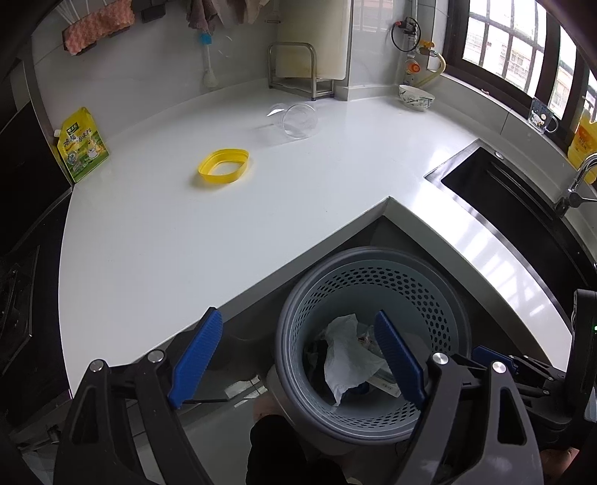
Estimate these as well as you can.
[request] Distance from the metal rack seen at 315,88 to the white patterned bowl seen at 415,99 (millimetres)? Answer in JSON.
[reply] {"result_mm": 296}
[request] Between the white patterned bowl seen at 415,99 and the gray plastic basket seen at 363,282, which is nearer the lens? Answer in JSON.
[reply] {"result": "gray plastic basket"}
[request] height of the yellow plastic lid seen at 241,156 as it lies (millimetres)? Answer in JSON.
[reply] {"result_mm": 16}
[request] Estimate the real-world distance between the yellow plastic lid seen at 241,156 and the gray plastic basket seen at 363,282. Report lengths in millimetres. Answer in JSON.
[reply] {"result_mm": 285}
